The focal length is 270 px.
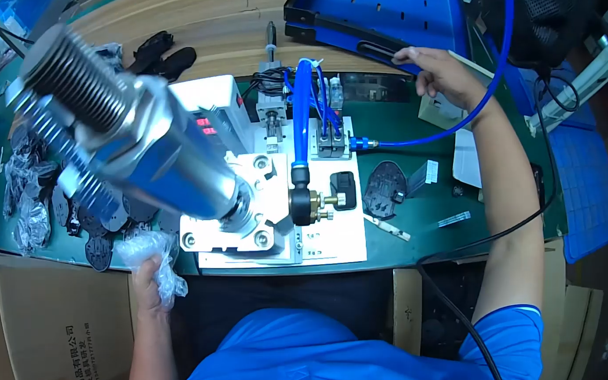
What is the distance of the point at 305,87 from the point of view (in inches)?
7.64

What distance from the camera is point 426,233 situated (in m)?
0.487

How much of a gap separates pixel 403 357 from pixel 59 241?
835 mm

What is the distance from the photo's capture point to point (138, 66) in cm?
56.1

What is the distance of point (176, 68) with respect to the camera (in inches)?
22.46

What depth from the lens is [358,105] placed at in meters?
0.555

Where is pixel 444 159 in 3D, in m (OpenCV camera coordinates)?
(0.290, -0.065, 0.502)

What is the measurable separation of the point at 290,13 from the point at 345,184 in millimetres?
379

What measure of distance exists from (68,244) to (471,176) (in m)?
0.946

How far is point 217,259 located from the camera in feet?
1.517

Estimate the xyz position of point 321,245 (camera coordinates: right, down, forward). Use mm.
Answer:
(30, 94, 454)

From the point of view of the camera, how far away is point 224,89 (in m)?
0.340

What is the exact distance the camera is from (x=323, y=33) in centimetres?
52.2

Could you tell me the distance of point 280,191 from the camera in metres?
0.164

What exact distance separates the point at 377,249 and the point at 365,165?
16.3 cm

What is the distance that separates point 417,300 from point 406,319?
3.07 inches

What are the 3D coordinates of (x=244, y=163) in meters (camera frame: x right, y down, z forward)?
(-0.038, -0.017, 0.169)
